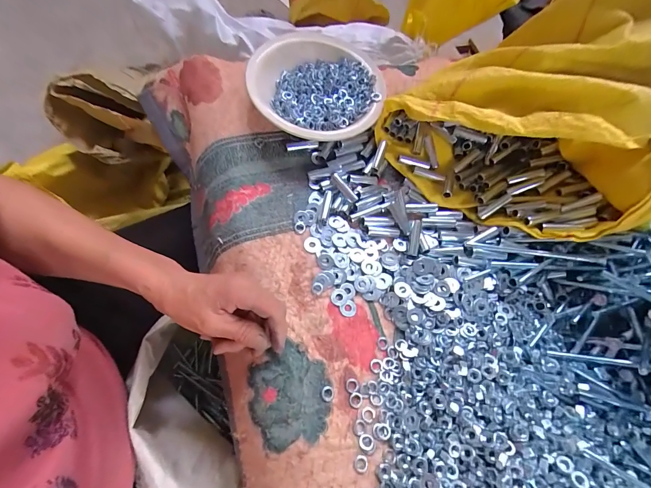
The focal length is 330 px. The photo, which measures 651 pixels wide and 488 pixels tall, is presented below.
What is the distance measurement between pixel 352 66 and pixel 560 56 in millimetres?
234

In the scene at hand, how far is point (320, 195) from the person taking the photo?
40.4cm

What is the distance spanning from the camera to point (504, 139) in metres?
0.41

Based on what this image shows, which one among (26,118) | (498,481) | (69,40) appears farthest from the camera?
(69,40)

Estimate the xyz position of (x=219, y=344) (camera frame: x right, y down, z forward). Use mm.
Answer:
(-102, 96, 316)

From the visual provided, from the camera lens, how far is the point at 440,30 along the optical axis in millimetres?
1010

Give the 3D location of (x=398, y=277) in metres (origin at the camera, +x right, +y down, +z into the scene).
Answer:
(0.083, 0.038, 0.378)

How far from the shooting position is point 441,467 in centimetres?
30.3

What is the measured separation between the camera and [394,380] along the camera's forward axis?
339 millimetres

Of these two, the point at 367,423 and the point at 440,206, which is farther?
the point at 440,206

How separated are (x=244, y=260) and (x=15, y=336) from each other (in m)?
0.19

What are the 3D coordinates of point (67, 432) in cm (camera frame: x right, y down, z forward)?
(-20.2, 14.7, 25.8)

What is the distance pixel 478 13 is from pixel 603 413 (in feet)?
3.29

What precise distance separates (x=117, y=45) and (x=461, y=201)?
3.763 ft

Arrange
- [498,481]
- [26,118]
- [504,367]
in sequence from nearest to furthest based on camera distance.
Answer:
1. [498,481]
2. [504,367]
3. [26,118]

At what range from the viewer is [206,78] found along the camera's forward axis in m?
0.43

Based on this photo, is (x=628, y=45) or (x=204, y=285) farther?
(x=628, y=45)

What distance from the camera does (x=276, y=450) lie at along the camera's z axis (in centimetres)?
30.0

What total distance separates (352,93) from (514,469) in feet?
1.41

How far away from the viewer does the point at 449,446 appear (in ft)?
1.01

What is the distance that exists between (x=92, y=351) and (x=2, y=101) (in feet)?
3.16

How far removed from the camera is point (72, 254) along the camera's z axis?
1.021ft

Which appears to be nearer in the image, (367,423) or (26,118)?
(367,423)
